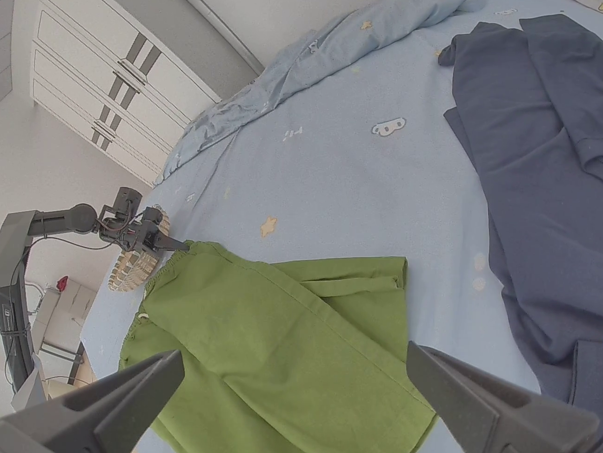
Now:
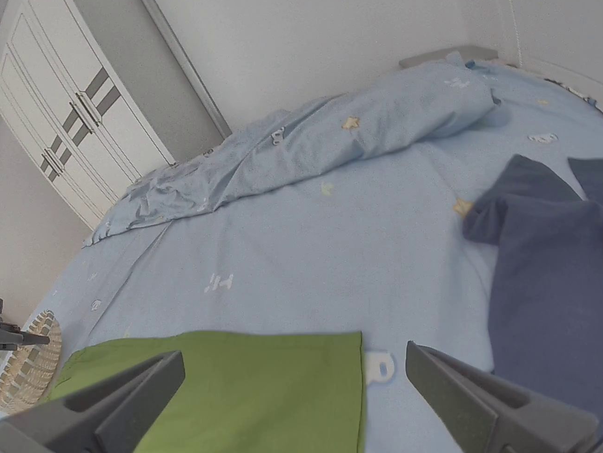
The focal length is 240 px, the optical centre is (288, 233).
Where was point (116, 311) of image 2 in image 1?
[213, 187]
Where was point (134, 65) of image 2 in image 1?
[166, 24]
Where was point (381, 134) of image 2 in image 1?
[389, 28]
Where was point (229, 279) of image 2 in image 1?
[300, 128]
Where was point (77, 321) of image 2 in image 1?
[179, 211]
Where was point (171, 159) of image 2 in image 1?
[217, 98]
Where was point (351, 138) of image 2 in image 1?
[368, 34]
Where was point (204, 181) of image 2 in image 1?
[262, 91]
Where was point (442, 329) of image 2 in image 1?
[428, 101]
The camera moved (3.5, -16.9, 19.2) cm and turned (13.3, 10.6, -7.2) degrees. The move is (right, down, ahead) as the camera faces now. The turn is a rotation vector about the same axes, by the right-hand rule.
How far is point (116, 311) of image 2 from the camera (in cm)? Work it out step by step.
Match in image 1: (213, 187)
Lens distortion: too large to triangulate
Estimated depth ≈ 40.6 cm
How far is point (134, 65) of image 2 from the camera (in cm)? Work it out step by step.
Match in image 1: (166, 24)
Lens distortion: too large to triangulate
Estimated depth ≈ 96.8 cm
